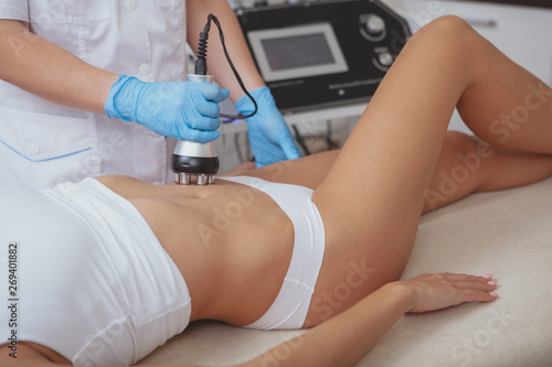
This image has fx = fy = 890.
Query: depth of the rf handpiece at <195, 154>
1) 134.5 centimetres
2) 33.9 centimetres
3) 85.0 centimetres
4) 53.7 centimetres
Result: 1
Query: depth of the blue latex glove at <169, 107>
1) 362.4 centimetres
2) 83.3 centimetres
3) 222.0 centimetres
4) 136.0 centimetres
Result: 4
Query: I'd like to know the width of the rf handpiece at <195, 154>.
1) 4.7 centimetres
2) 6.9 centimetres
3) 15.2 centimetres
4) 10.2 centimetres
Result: 2
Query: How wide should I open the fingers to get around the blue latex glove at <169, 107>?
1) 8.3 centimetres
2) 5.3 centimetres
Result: 1
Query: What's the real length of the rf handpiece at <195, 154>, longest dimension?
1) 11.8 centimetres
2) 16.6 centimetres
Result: 2
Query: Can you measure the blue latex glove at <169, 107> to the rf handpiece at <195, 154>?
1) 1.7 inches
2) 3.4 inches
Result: 2
